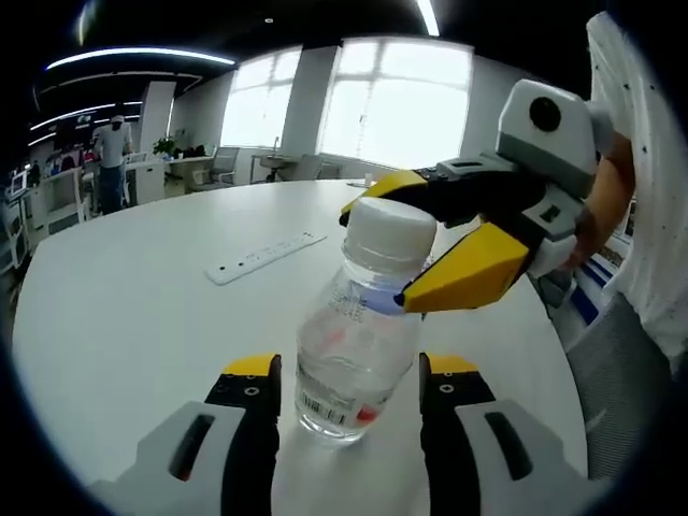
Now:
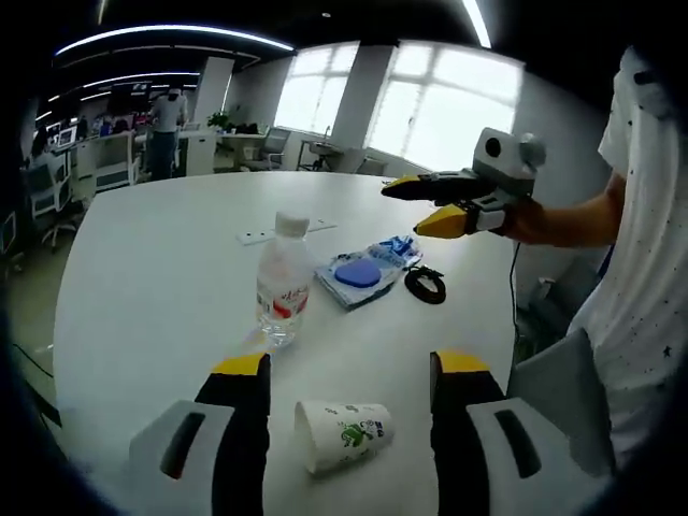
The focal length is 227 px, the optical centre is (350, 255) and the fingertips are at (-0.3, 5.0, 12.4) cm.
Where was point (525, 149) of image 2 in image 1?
[591, 120]
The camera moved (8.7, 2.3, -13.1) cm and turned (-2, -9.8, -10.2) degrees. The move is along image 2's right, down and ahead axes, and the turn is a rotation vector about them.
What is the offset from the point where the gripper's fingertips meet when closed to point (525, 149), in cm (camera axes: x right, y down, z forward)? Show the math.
Match in image 1: (591, 120)
Lens distortion: too large to triangulate
Depth ≈ 17.4 cm
Right of the camera ≈ 19.3 cm
Down from the camera ≈ -11.7 cm
Offset = (right, down, depth) - fingertips = (19.3, -11.7, 17.4) - (-0.3, 5.0, 12.4) = (19.6, -16.7, 5.0) cm
Between the fingers? no
